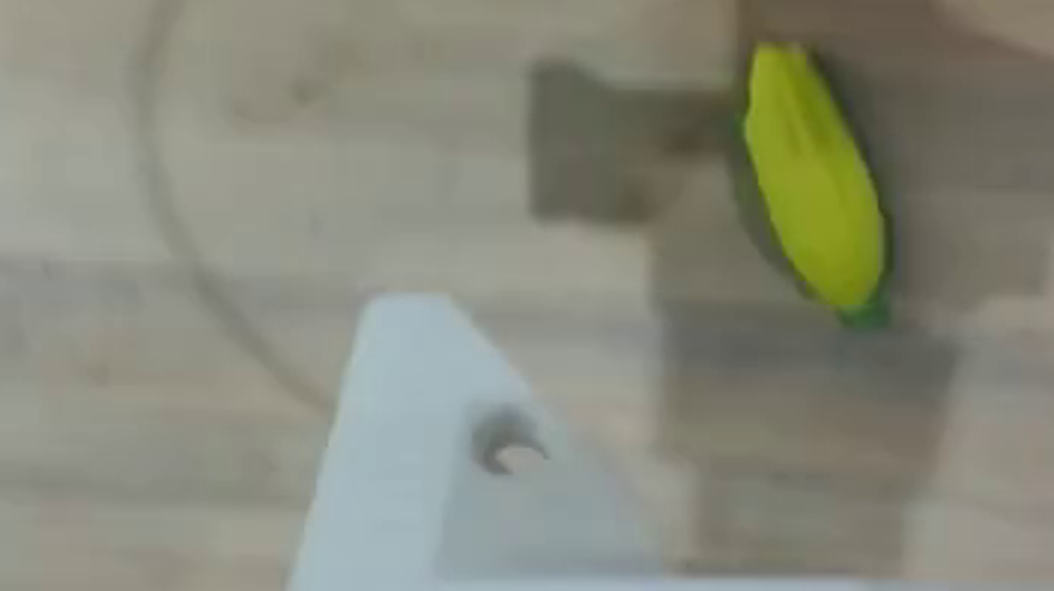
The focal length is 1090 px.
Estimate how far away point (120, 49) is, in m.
0.348
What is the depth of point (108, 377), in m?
0.363
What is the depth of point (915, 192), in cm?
35.6
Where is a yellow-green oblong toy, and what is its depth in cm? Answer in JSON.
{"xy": [813, 183], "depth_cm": 32.2}
